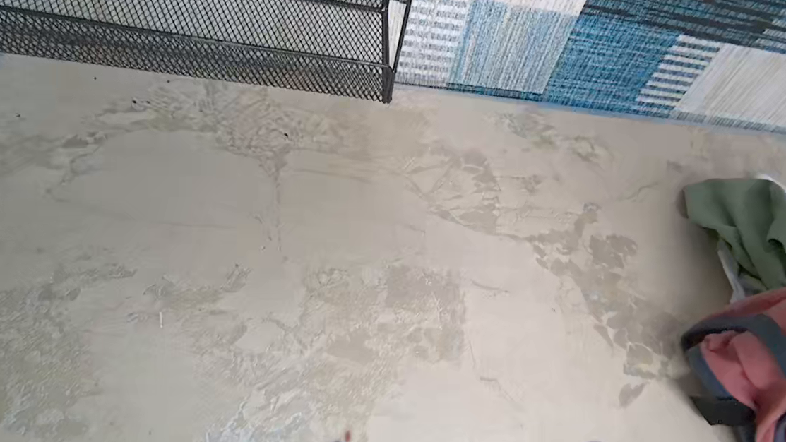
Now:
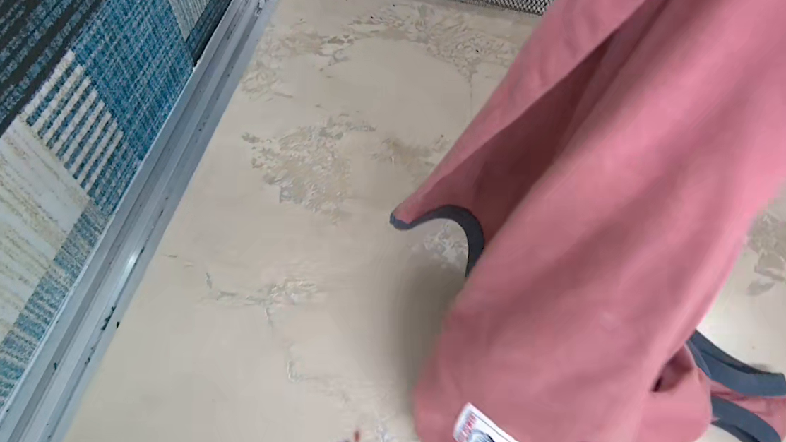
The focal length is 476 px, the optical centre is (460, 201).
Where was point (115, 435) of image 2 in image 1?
out of view
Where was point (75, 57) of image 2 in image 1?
out of view
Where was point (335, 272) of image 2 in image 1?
out of view
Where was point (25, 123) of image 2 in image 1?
out of view
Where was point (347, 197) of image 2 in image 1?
[82, 395]
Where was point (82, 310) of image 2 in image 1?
out of view
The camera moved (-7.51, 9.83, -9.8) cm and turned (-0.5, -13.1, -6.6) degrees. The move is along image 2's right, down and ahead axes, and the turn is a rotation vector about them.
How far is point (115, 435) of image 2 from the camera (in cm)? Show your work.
Match in image 1: out of view, so can't triangulate
Estimated depth: about 34.6 cm
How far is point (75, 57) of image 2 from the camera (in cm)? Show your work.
Match in image 1: out of view, so can't triangulate
Estimated depth: about 40.4 cm
